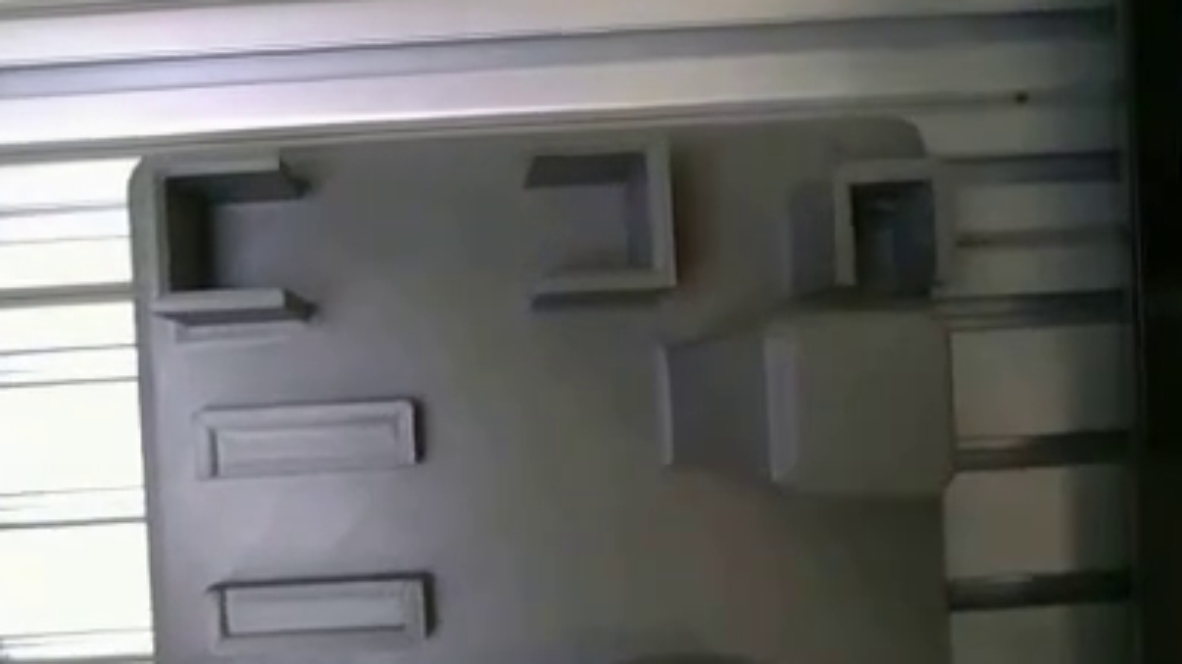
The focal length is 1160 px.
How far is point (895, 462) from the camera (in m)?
0.178
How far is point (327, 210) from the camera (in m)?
0.315
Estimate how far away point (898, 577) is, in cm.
31.8
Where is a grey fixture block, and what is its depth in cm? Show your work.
Pixel: (263, 442)
Edge pixels: (199, 444), (416, 432)
Span in pixels = √((416 - 199)² + (444 - 432)²) = 217 px
Physical span ≈ 5.7 cm
Distance = focal length · physical span / span in pixels = 1160 · 5.7 / 217 = 30.5 cm
